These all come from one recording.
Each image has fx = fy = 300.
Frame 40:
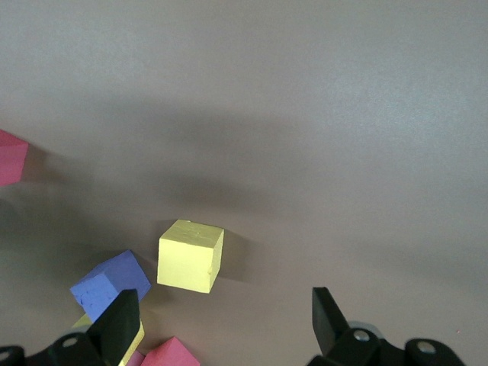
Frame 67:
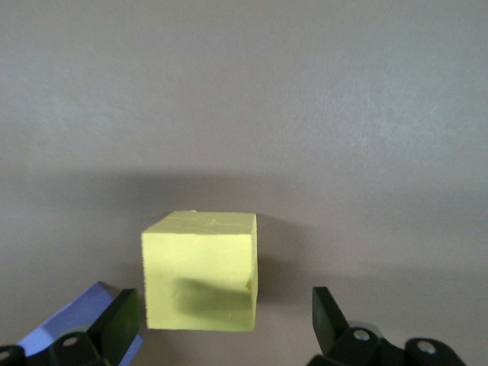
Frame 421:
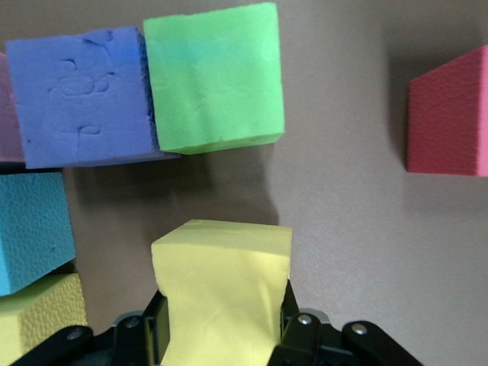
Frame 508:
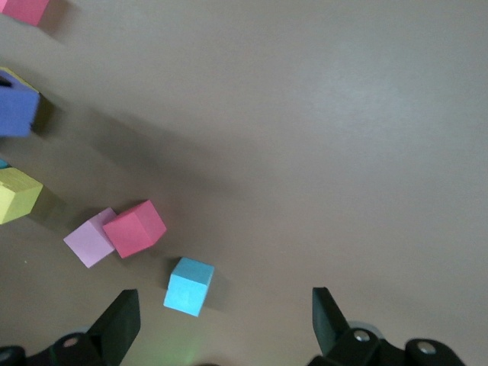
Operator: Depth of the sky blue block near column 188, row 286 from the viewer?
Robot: 45.8 cm
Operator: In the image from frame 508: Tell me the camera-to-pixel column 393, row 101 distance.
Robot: 41.8 cm
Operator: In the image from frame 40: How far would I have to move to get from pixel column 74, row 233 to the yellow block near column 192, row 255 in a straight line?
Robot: 20.1 cm
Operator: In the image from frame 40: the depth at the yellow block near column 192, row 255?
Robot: 32.7 cm
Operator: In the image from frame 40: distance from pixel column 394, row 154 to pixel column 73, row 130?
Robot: 39.2 cm
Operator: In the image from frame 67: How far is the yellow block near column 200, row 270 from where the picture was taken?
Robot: 16.5 cm
